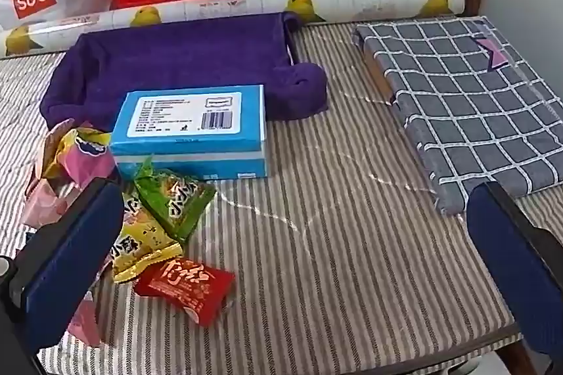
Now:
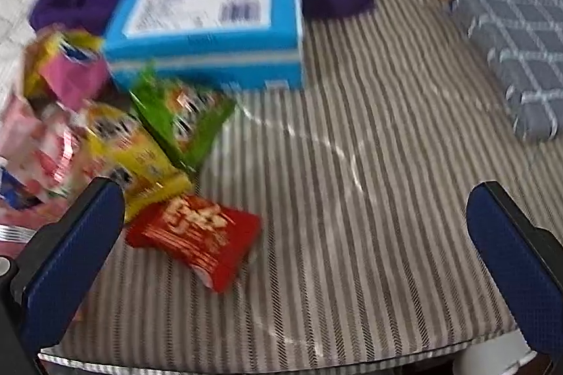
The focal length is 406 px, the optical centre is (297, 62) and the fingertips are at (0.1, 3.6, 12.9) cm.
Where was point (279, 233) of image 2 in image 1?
[248, 286]
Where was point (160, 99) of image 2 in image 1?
[157, 187]
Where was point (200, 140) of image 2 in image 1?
[188, 218]
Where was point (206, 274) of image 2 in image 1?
[195, 313]
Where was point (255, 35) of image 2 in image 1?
[229, 138]
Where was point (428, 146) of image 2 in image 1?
[363, 221]
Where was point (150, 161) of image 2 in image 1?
[151, 233]
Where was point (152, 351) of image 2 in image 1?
[155, 370]
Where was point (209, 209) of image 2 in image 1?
[196, 268]
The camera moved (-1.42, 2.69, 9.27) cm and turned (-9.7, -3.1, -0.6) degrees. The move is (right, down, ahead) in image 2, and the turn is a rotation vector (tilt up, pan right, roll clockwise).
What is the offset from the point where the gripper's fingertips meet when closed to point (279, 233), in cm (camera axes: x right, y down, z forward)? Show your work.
In image 1: (248, 286)
Lens distortion: too large to triangulate
Depth ≈ 23.3 cm
Right of the camera ≈ -1.1 cm
Down from the camera ≈ 10.5 cm
From the fingertips = (right, down, depth) - fingertips = (-1.1, 10.5, 23.3) - (0.1, 3.6, 12.9) = (-1.2, 6.9, 10.4) cm
Would closing now pinch that exact spot? no
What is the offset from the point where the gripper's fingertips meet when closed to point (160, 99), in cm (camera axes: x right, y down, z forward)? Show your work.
In image 1: (157, 187)
Lens distortion: too large to triangulate
Depth ≈ 27.0 cm
Right of the camera ≈ -9.5 cm
Down from the camera ≈ 2.6 cm
From the fingertips = (right, down, depth) - fingertips = (-9.5, 2.6, 27.0) - (0.1, 3.6, 12.9) = (-9.6, -1.0, 14.1) cm
Would closing now pinch that exact spot? no
